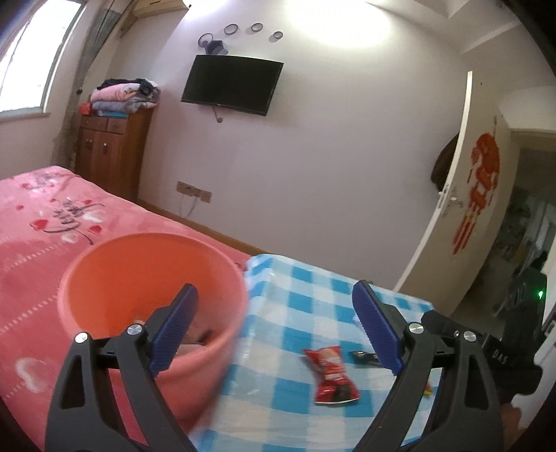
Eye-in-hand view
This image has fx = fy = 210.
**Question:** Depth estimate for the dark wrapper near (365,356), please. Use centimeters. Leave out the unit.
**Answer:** 31.0

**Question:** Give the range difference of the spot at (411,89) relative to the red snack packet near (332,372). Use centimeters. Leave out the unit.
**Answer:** 82.3

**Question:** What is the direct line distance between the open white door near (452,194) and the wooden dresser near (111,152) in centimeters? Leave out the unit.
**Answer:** 251.0

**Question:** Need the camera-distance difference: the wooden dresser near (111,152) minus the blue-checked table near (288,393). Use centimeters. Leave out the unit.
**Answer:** 111.4

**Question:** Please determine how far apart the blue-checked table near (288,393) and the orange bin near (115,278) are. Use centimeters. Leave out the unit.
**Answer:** 29.1

